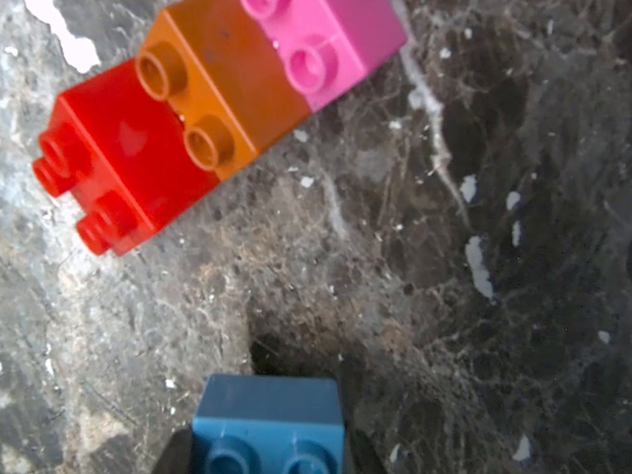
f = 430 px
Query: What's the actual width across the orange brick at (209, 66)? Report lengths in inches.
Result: That'd be about 1in.
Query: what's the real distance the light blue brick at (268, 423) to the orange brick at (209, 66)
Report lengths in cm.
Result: That's roughly 7cm.
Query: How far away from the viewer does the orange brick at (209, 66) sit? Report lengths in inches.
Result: The orange brick at (209, 66) sits about 3in away.
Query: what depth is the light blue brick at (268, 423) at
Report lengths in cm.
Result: Approximately 9cm.
